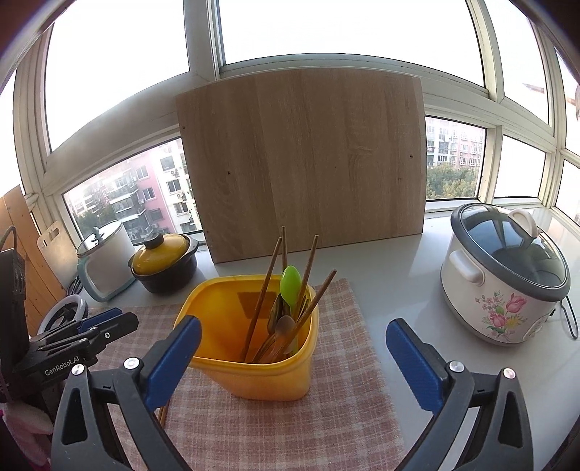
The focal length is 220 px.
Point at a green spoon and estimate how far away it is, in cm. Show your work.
Position in the image: (290, 282)
Endpoints: (286, 302), (294, 266)
Size in pixels = sqrt((294 - 286)^2 + (302 - 266)^2) = 37 px
True size: about 4.0 cm
Depth = focal length * true size / size in pixels = 220 * 4.0 / 37 = 23.8 cm
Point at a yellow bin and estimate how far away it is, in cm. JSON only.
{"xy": [224, 303], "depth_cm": 27.1}
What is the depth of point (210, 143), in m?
0.40
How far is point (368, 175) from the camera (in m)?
0.45
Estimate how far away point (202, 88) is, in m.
0.34
